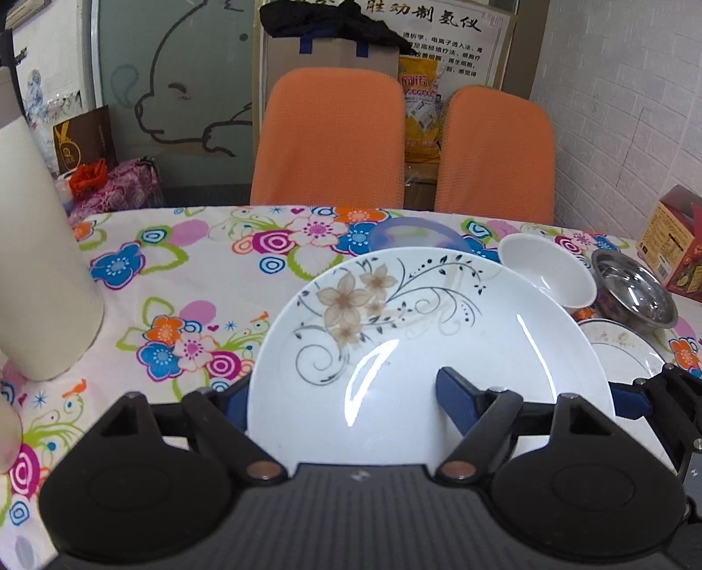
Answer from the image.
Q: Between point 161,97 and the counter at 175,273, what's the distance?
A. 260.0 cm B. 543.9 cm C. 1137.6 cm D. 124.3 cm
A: D
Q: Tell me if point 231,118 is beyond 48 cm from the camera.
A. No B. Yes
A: B
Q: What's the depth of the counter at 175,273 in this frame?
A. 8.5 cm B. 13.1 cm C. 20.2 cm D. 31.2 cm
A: D
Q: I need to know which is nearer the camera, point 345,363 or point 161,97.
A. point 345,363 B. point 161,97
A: A
